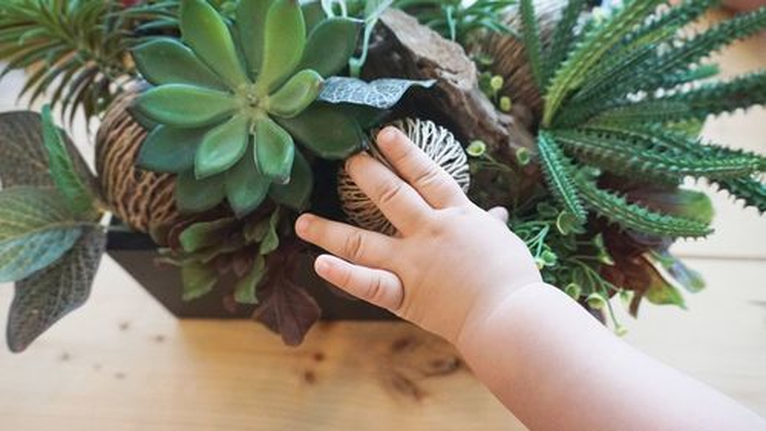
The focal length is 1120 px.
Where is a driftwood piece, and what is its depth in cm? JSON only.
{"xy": [451, 88], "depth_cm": 61.2}
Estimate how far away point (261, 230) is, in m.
0.627
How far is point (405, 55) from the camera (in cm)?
62.6
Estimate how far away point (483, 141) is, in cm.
63.5
